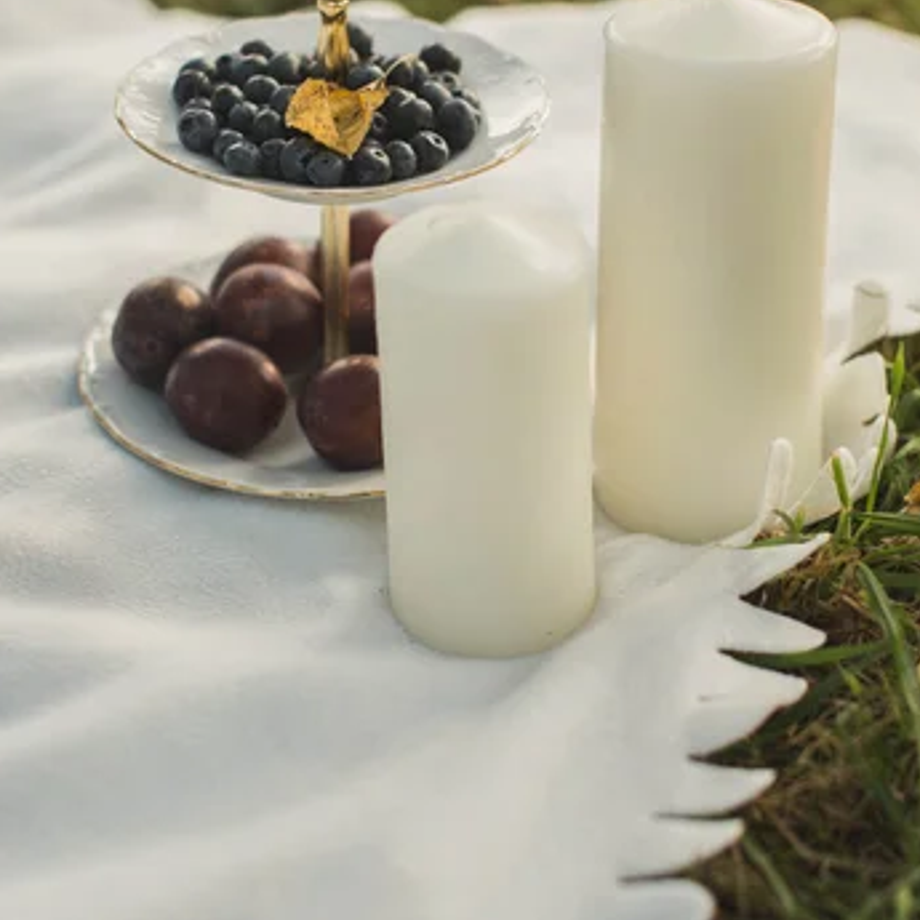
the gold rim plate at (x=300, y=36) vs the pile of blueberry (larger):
gold rim plate
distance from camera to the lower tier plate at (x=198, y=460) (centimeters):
113.1
